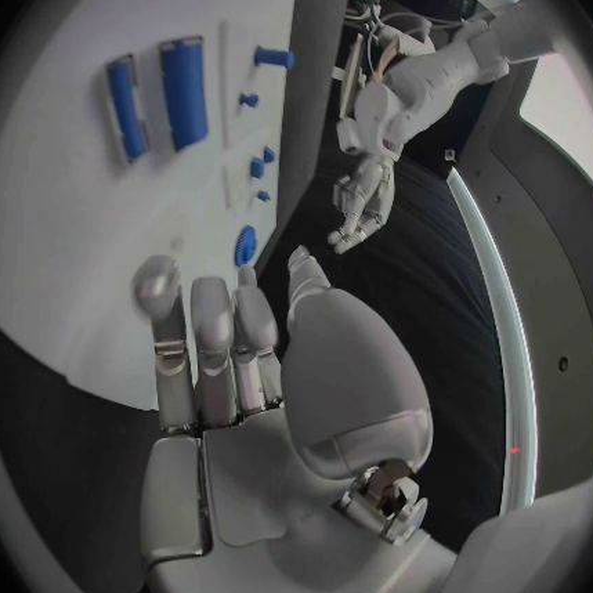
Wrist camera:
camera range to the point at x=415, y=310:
33.1 in
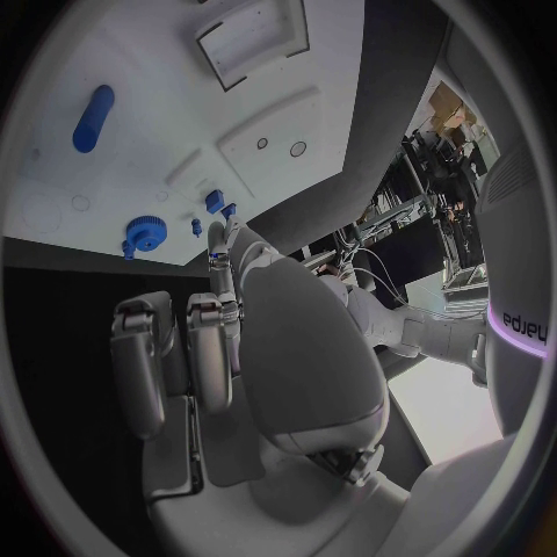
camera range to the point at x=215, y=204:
7.2 in
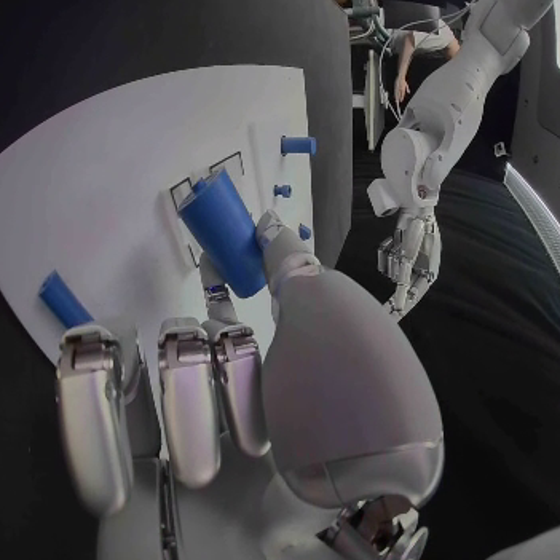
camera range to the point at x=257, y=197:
9.5 in
